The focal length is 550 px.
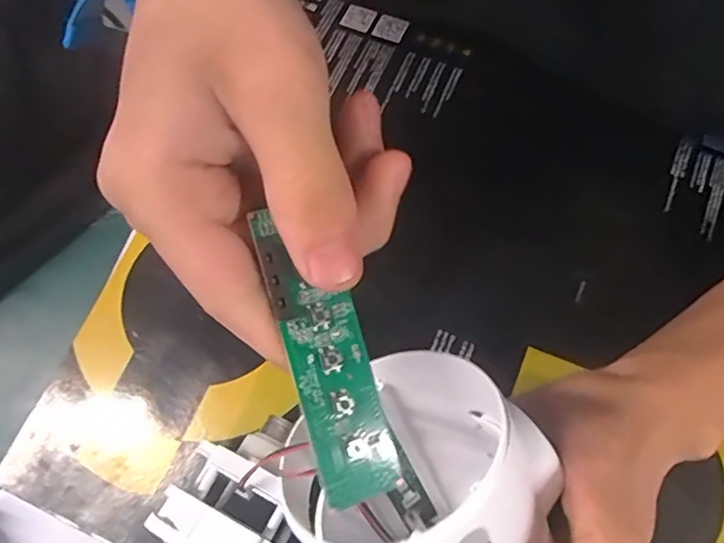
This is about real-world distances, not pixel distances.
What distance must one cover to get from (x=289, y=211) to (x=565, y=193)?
9.18 inches

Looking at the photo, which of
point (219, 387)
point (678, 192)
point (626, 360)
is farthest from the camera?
point (678, 192)

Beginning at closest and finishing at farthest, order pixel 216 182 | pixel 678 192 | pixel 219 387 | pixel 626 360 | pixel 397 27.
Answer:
1. pixel 216 182
2. pixel 626 360
3. pixel 219 387
4. pixel 678 192
5. pixel 397 27

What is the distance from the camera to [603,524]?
164mm

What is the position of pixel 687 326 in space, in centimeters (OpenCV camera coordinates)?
(15.2, 2.6, 25.6)

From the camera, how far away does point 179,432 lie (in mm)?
277

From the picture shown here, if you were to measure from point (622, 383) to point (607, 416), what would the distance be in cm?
3.6

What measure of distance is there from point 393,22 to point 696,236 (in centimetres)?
22.5

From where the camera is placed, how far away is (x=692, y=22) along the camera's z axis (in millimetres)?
255

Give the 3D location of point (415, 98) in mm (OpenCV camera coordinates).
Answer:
(33, -106, 335)

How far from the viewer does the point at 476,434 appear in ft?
0.707

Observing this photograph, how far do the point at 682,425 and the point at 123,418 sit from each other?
260 mm

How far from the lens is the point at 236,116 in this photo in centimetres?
13.3

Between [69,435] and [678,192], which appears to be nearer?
[69,435]

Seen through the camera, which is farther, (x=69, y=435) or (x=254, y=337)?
(x=69, y=435)

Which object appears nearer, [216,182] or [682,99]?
[216,182]

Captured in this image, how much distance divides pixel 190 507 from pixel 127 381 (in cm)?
9.2

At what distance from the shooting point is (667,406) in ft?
0.754

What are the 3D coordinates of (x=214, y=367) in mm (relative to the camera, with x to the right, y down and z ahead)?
(-77, 50, 286)

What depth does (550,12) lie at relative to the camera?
0.985 ft

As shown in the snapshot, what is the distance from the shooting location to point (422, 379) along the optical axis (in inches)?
8.45

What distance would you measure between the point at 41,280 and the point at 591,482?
29.0 cm

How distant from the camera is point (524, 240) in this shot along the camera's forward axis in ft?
1.066
